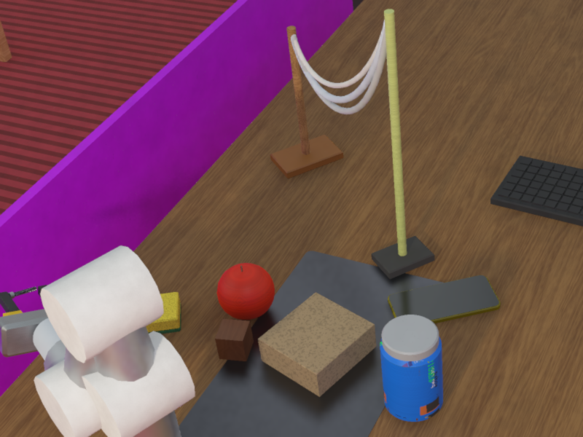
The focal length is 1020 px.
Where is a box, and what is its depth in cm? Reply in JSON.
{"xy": [317, 343], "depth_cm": 136.9}
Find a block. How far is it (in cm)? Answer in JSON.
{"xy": [234, 339], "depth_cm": 139.8}
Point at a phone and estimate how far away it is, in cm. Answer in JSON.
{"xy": [447, 300], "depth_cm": 145.9}
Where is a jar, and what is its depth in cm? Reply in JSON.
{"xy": [412, 368], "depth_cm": 123.3}
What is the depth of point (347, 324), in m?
1.391
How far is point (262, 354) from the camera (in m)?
1.403
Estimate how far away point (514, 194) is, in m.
1.625
